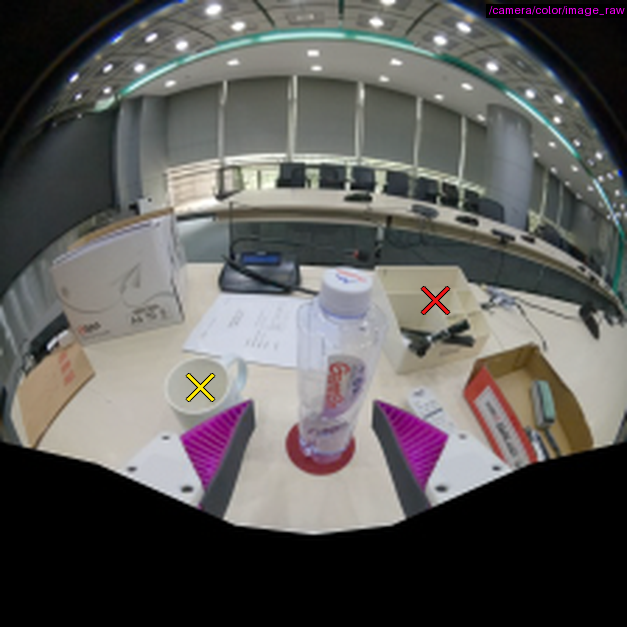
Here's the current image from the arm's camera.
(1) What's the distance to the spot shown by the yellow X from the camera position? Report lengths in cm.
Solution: 28.4 cm
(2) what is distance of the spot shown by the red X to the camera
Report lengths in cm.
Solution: 42.7 cm
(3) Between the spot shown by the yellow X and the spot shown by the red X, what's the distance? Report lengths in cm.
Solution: 42.2 cm
